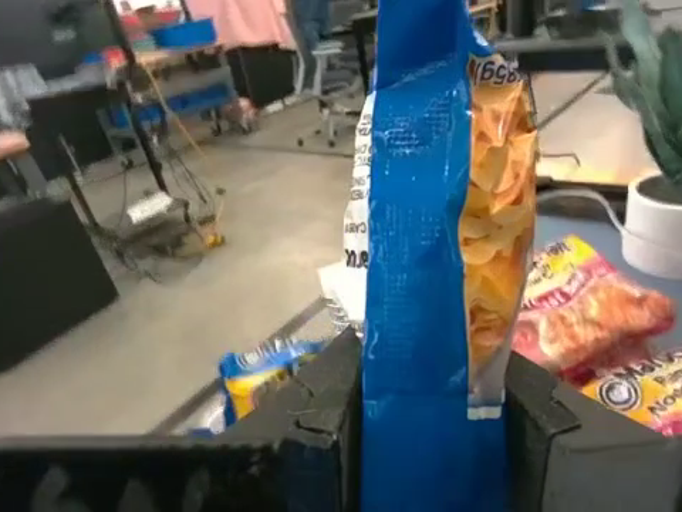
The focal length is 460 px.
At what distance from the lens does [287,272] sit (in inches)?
92.04

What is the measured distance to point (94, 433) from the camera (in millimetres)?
1631

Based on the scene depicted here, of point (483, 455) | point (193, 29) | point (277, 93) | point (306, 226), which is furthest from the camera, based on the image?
point (277, 93)

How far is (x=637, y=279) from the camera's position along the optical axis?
42.4cm

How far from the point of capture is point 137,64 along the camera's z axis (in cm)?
268.5

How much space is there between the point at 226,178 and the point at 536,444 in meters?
3.957

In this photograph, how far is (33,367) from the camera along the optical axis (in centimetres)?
204.8

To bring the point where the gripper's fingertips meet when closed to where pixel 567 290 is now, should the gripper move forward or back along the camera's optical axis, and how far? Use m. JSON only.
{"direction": "forward", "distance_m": 0.199}

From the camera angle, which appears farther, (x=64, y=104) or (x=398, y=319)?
(x=64, y=104)

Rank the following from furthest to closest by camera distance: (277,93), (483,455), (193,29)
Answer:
(277,93)
(193,29)
(483,455)

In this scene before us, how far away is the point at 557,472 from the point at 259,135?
199.53 inches

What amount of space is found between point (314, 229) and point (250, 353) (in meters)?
2.463

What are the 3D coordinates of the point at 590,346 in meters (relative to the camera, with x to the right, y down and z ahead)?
(0.156, 0.057, 0.277)

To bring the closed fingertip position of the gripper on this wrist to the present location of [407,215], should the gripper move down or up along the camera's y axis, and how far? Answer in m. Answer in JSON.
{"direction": "up", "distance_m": 0.027}

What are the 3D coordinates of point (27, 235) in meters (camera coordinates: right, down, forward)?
(-1.347, -0.089, 2.058)

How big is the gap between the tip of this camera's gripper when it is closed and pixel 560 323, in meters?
0.222

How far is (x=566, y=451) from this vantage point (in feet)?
0.196

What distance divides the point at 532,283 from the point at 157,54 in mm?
4190

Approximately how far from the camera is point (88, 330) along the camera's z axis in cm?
223.6

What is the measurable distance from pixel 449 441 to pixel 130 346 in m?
2.219

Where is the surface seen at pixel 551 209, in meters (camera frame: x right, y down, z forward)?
(0.267, -0.059, 0.566)

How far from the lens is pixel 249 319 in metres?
2.053

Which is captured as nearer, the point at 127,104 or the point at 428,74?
the point at 428,74

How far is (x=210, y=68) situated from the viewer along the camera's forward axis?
4.627m

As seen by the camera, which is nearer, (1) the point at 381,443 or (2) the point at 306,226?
(1) the point at 381,443

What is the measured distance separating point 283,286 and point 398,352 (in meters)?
2.186

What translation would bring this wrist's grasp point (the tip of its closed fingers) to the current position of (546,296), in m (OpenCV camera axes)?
(0.125, 0.008, 0.201)
